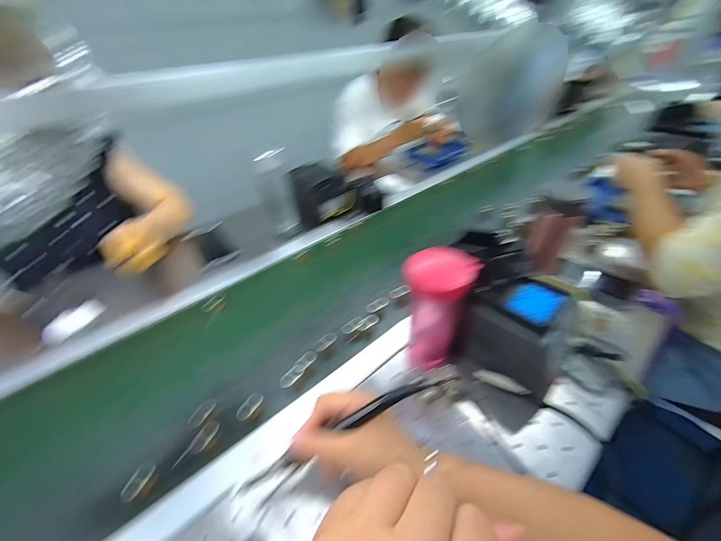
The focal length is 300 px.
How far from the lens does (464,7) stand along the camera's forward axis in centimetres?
65.1

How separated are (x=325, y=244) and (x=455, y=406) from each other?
41.5 centimetres

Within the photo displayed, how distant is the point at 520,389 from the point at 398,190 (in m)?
0.635

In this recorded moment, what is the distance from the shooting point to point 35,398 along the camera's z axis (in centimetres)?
40.4

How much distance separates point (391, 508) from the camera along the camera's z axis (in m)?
0.142

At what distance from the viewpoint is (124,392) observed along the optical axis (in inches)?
17.71

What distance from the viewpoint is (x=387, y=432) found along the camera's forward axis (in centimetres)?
27.1

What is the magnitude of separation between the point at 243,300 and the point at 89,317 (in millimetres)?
260

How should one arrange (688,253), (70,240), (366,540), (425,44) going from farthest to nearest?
(425,44)
(70,240)
(688,253)
(366,540)

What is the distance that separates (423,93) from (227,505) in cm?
132.5

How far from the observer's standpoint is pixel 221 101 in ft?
3.429

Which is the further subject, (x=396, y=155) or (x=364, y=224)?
(x=396, y=155)

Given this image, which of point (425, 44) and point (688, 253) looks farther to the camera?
point (425, 44)

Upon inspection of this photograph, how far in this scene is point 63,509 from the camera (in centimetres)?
37.5

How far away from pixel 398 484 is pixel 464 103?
1.189 meters

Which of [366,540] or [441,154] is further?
[441,154]

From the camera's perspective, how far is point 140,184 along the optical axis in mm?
676

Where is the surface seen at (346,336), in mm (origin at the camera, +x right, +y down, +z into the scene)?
(-22, 105, 484)

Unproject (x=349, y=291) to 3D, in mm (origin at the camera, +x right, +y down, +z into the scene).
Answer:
(-21, 39, 583)

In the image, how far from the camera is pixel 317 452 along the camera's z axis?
0.268m

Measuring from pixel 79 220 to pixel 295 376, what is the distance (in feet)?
2.052

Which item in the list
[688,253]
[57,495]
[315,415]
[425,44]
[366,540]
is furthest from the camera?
[425,44]

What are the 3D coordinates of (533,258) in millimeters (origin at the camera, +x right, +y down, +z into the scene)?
(295, -21, 519)
